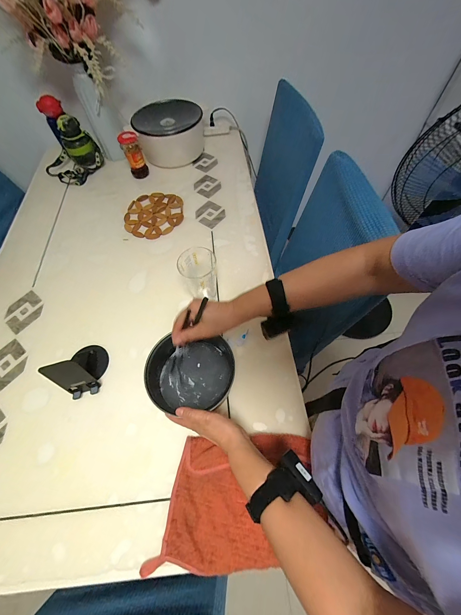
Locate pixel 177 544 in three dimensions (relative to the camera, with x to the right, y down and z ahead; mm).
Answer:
(-88, 393, 403)

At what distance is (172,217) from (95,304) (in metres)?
0.384

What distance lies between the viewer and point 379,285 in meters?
0.335

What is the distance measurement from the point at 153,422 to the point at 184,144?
38.39 inches

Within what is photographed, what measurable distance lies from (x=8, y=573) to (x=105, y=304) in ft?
1.683

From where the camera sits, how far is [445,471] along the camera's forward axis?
0.181 m

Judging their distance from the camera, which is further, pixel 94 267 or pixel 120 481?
pixel 94 267

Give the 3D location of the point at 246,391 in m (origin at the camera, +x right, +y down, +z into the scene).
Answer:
(0.036, 0.182, 0.530)

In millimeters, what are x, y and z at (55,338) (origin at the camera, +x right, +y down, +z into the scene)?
(-436, 77, 604)

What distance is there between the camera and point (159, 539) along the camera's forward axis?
413 mm

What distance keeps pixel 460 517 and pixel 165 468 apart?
1.441ft

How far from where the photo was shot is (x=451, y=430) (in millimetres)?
191

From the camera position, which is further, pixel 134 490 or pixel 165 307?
pixel 165 307

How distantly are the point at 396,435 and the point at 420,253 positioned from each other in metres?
0.194

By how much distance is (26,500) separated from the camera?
45.4 centimetres

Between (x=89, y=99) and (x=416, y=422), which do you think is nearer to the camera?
(x=416, y=422)

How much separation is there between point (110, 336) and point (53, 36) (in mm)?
897

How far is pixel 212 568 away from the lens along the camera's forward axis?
387 mm

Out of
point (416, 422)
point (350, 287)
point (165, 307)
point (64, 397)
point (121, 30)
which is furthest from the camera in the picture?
point (121, 30)

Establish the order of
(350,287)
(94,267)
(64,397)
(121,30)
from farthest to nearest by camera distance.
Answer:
1. (121,30)
2. (94,267)
3. (64,397)
4. (350,287)

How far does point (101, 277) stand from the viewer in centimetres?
69.6

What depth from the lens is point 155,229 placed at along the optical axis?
79.1cm

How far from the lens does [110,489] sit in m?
0.455
